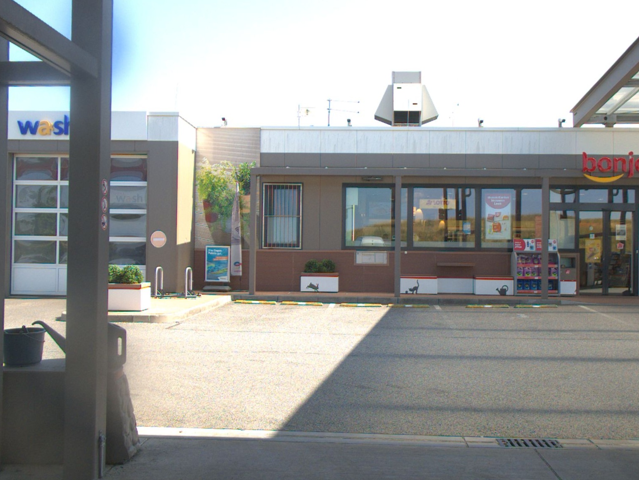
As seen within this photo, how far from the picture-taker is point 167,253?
17236 mm

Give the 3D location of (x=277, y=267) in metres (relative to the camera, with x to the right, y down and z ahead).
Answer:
(-1.16, 0.73, 18.74)

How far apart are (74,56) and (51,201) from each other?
18.8 metres

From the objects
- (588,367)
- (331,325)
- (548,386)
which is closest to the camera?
(548,386)

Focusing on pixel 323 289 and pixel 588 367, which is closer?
pixel 588 367

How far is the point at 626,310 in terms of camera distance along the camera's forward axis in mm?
14843

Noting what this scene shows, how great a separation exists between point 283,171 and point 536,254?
23.4 feet

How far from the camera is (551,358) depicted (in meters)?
9.01

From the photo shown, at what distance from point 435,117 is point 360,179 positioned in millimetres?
4553

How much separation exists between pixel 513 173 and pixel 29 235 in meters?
13.8

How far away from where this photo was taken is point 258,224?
61.3ft

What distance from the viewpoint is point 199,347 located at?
9887mm

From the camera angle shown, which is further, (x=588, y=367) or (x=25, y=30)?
(x=588, y=367)

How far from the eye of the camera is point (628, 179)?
59.4 feet

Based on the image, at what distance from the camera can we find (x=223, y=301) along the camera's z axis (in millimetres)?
15770

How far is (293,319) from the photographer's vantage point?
523 inches

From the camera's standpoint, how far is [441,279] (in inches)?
722

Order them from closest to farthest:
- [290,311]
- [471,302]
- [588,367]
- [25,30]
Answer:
[25,30] → [588,367] → [290,311] → [471,302]

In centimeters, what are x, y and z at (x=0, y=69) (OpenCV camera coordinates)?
(-202, -103, 435)

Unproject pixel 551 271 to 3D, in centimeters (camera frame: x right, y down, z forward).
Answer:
(622, 80, 1793)

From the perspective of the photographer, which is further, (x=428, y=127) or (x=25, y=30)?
(x=428, y=127)

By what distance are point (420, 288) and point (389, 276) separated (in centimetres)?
97

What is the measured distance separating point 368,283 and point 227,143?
537 cm
